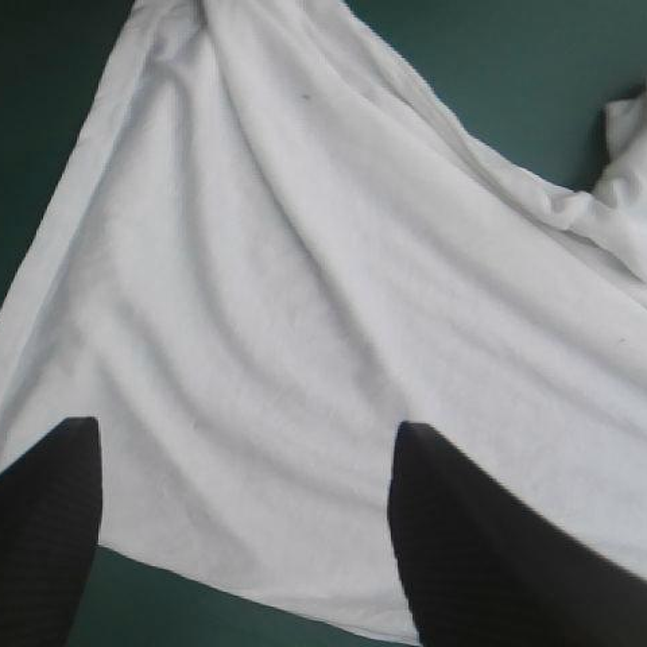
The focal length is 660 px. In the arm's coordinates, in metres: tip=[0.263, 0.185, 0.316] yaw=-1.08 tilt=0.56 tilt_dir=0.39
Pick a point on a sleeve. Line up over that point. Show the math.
Sleeve: pixel (639, 175)
Going straight down, the gripper lands at: (212, 437)
Gap right in the picture ≈ 0.237 m
Gap up in the picture ≈ 0.149 m
Picture right, in the arm's axes = (cos(yaw), sin(yaw)) = (cos(-1.08), sin(-1.08)) = (0.471, -0.882)
Picture up, in the arm's axes = (-sin(yaw), cos(yaw)) = (0.882, 0.471)
Move = gap right × picture right + gap up × picture up = 0.237 × (0.471, -0.882) + 0.149 × (0.882, 0.471) = (0.243, -0.139) m
New position = tip + move = (0.263, 0.185) + (0.243, -0.139) = (0.506, 0.046) m
Distance to move = √(0.243² + (-0.139)²) = 0.280 m
Lined up before moving (within 0.02 m)? 0.280 ≥ 0.02, so no
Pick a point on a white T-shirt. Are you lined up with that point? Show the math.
White T-shirt: pixel (322, 310)
Going straight down, the gripper lands at: (212, 437)
Gap right in the picture ≈ 0.058 m
Gap up in the picture ≈ 0.068 m
Picture right, in the arm's axes = (cos(yaw), sin(yaw)) = (cos(-1.08), sin(-1.08)) = (0.471, -0.882)
Picture up, in the arm's axes = (-sin(yaw), cos(yaw)) = (0.882, 0.471)
Move = gap right × picture right + gap up × picture up = 0.058 × (0.471, -0.882) + 0.068 × (0.882, 0.471) = (0.087, -0.019) m
New position = tip + move = (0.263, 0.185) + (0.087, -0.019) = (0.350, 0.166) m
Distance to move = √(0.087² + (-0.019)²) = 0.089 m
Lined up (within 0.02 m)? 0.089 ≥ 0.02, so no
